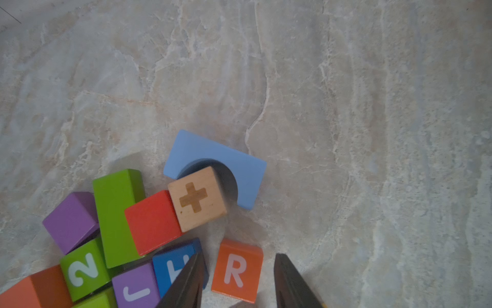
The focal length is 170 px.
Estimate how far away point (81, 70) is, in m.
0.16
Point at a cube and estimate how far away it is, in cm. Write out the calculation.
Location: (70, 222)
Endpoints: (61, 203), (88, 236)
Size in the image = sqrt((88 - 61)^2 + (236 - 203)^2) = 43 px
Physical size: about 3.2 cm
Distance = focal length * physical size / size in the image = 170 * 3.2 / 43 = 12.7 cm
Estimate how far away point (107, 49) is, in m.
0.16
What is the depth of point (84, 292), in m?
0.12
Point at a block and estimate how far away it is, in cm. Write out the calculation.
Location: (239, 259)
Endpoints: (216, 266), (260, 275)
Size in the image = sqrt((260 - 216)^2 + (275 - 266)^2) = 45 px
Physical size: about 3.0 cm
Distance = focal length * physical size / size in the image = 170 * 3.0 / 45 = 11.3 cm
